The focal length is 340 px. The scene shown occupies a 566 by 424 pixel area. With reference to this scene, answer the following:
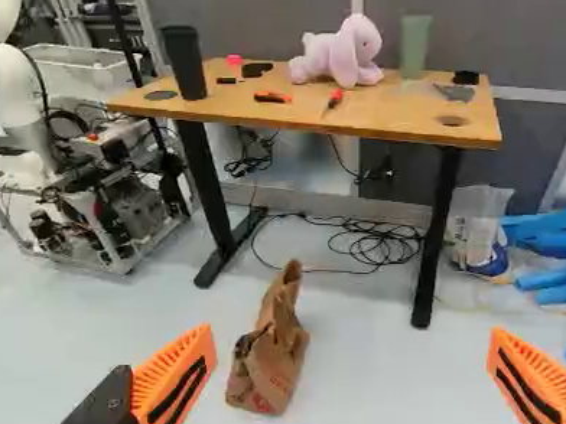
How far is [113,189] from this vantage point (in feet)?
4.775

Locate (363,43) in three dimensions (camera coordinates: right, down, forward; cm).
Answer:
(24.2, -49.5, 107.0)

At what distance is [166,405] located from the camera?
0.135 meters

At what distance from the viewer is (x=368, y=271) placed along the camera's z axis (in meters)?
1.414

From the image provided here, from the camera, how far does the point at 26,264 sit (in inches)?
67.82

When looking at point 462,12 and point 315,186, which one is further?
point 315,186

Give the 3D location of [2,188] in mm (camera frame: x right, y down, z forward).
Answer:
(-945, -69, 1388)

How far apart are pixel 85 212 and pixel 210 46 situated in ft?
2.675

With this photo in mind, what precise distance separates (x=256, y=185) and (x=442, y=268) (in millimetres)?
1012

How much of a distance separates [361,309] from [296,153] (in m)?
0.789

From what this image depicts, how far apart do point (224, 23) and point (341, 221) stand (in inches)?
37.56

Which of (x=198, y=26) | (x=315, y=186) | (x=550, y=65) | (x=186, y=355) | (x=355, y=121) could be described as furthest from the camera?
(x=315, y=186)

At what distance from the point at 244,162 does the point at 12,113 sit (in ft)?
2.113

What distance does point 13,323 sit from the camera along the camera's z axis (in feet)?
4.643

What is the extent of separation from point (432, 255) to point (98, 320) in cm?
125.3

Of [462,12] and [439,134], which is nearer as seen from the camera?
[439,134]

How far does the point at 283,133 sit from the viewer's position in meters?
1.610

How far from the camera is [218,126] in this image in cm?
152.9

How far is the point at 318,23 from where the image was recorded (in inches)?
53.58

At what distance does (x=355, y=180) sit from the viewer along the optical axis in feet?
5.344

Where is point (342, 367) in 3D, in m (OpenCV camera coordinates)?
(0.188, 0.504, 1.050)

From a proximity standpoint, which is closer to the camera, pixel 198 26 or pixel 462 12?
pixel 462 12

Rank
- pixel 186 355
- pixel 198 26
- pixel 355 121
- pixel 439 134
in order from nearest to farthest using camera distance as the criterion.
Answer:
pixel 186 355
pixel 439 134
pixel 355 121
pixel 198 26
